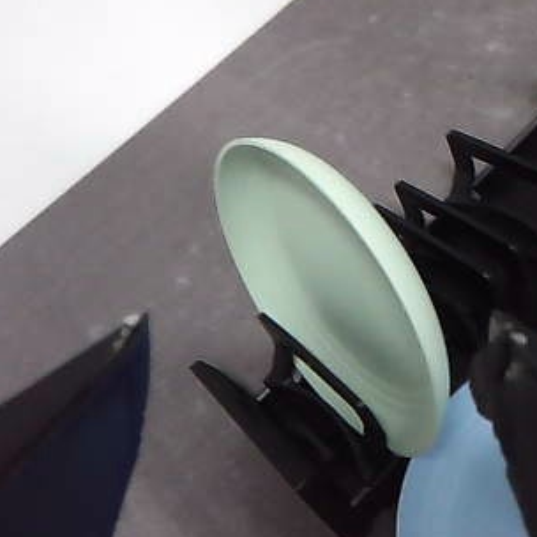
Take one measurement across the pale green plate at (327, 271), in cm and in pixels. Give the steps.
Actual size ≈ 18.9 cm
Edges: (219, 154), (446, 397)
Apparent size = √((446 − 219)² + (397 − 154)²) = 333 px
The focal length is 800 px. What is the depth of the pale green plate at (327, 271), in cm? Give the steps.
Distance = focal length × actual size ÷ apparent size = 800 × 18.9 ÷ 333 = 45.4 cm
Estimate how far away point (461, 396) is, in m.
0.478
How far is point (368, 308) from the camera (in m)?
0.467
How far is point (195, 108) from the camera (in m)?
0.822
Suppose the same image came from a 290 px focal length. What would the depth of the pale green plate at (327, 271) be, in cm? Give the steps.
Distance = focal length × actual size ÷ apparent size = 290 × 18.9 ÷ 333 = 16.5 cm
